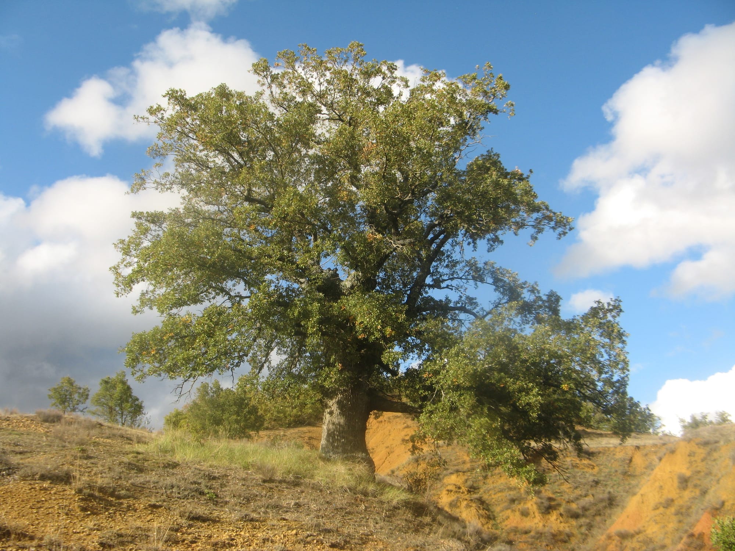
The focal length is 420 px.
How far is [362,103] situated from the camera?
15.0 meters

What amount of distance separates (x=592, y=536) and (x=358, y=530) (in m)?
15.7

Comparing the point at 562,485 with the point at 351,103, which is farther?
the point at 562,485

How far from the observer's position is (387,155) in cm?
1201

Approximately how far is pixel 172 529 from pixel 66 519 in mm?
1434

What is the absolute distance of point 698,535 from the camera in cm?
1545

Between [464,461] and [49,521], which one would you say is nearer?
[49,521]

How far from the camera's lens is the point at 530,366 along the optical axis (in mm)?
10219

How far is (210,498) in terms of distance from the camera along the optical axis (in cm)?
824

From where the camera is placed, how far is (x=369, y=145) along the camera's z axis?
12.7m

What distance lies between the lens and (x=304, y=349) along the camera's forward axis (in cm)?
1281

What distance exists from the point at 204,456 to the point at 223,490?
8.99ft

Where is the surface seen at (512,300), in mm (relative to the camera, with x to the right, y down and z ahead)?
(4835, 840, 14055)

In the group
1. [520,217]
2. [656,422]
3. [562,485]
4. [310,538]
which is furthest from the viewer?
[562,485]

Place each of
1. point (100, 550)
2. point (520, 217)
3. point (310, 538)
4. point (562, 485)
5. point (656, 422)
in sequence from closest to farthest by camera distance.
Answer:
point (100, 550)
point (310, 538)
point (656, 422)
point (520, 217)
point (562, 485)

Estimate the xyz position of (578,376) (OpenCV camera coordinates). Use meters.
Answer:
(5.06, 2.43, 10.10)

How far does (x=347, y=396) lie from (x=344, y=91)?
1064 cm

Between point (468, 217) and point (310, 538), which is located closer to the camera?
point (310, 538)

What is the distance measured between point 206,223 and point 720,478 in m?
21.3

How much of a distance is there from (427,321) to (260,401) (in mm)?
6164

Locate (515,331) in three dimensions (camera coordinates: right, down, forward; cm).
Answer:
(368, 138, 1047)

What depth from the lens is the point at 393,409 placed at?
1359 cm

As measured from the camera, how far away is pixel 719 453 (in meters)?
17.9
